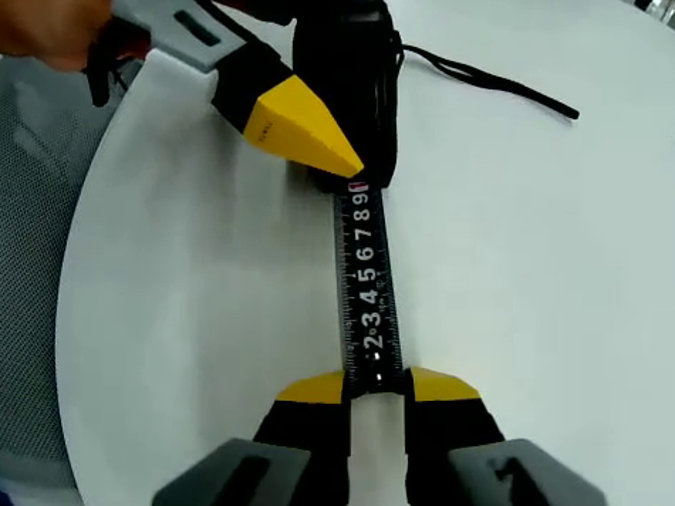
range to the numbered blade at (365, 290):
12.5 cm
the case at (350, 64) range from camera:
9.9 cm
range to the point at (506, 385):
11.2 cm
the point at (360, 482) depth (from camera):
11.0 cm
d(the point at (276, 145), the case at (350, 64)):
4.3 cm
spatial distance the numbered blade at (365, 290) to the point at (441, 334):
4.0 cm
